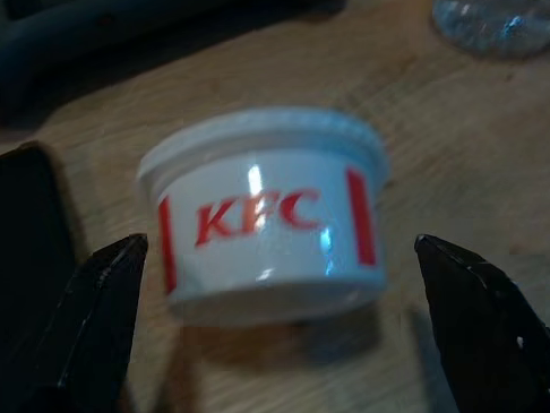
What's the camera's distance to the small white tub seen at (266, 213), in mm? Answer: 98 millimetres.
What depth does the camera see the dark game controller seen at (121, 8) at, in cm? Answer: 19.4 centimetres.
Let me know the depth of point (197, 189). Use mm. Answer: 102 millimetres.
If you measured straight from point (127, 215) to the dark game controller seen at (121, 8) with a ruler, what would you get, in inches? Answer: 3.8 inches.
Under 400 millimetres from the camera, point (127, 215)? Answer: Yes.
